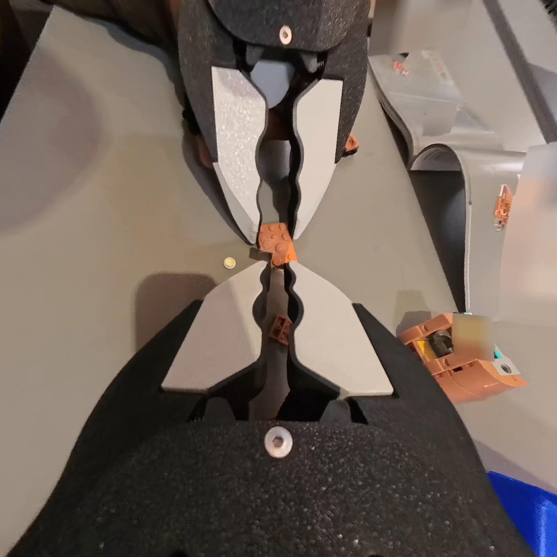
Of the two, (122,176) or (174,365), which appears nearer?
(174,365)

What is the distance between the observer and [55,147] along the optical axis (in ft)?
0.510

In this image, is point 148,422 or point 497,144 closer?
point 148,422

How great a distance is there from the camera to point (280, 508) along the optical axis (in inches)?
1.63

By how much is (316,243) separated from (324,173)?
5.4 cm

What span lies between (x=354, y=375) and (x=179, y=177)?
174 millimetres

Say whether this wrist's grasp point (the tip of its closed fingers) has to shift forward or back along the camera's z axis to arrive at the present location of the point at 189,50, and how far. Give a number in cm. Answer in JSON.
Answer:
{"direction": "back", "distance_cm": 3.9}

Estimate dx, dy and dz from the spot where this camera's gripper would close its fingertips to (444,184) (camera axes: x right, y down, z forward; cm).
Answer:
(17.4, -9.0, 10.0)

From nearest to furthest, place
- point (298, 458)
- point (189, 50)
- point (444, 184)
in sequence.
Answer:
point (298, 458) → point (189, 50) → point (444, 184)

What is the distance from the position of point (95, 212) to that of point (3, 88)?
0.110 m

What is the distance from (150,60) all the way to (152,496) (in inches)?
11.16

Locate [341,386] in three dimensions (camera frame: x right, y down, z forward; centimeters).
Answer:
(1.8, 3.0, 6.5)

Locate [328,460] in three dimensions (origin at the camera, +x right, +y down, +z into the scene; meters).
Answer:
(0.010, 0.037, 0.047)

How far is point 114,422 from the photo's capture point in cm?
5.6

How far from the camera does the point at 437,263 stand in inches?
8.28

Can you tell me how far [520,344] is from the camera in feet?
0.676

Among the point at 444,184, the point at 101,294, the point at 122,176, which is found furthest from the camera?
the point at 444,184

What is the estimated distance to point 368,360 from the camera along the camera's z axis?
0.239 ft

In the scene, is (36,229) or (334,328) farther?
(36,229)

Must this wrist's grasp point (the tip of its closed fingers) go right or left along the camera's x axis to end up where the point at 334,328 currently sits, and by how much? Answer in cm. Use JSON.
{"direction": "right", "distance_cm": 2.1}

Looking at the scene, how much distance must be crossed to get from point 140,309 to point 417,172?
0.277 m

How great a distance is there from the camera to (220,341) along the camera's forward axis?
78mm

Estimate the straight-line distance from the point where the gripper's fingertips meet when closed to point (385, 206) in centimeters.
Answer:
13.5

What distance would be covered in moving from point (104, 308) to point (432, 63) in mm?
458

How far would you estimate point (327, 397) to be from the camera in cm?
6.7

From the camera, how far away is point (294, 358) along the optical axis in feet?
0.239

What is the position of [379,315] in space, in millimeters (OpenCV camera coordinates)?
(78, 28, 180)
